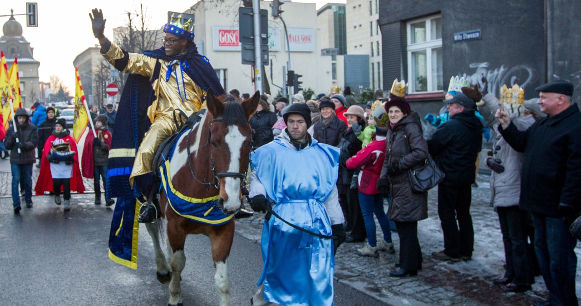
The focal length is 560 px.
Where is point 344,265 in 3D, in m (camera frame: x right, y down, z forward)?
(0.65, 1.35, 6.76)

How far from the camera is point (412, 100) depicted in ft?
50.2

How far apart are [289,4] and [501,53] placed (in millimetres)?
43235

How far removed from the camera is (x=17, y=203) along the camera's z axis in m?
10.6

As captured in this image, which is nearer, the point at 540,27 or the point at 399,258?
the point at 399,258

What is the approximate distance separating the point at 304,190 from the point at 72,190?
8871 millimetres

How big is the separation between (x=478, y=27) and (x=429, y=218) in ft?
20.8

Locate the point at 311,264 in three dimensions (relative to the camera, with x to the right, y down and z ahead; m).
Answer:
(0.16, 0.84, 4.27)

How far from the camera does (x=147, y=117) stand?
6.03m

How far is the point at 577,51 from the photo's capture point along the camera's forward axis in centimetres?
1055

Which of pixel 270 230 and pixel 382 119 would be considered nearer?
pixel 270 230

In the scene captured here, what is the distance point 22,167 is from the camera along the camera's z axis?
11.0 m

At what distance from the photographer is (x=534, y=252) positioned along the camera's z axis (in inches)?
239

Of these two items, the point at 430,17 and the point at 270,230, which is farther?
the point at 430,17

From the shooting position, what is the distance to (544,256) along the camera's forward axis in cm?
506

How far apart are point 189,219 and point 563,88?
11.2 ft

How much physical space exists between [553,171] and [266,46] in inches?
325

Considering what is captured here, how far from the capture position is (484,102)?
17.9 ft

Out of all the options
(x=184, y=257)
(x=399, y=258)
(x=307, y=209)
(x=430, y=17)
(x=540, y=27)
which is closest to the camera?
(x=307, y=209)

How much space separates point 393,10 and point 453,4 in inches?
80.3

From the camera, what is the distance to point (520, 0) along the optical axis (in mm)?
12562

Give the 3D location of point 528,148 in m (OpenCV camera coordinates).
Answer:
(2.17, -0.04, 5.15)

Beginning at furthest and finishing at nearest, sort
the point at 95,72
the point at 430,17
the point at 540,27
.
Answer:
the point at 95,72 > the point at 430,17 > the point at 540,27
